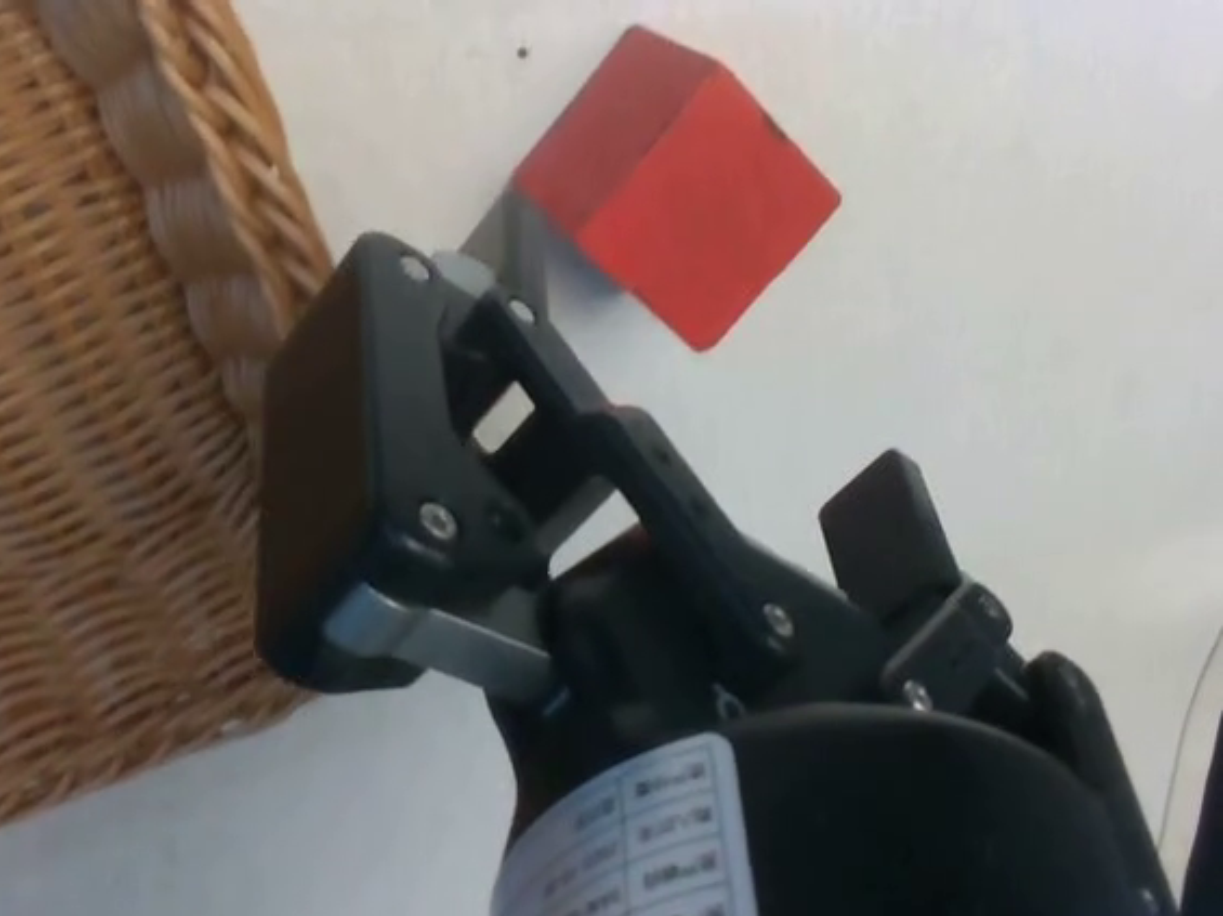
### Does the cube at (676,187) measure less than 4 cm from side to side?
no

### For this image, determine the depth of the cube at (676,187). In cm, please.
It's 30.0 cm away.

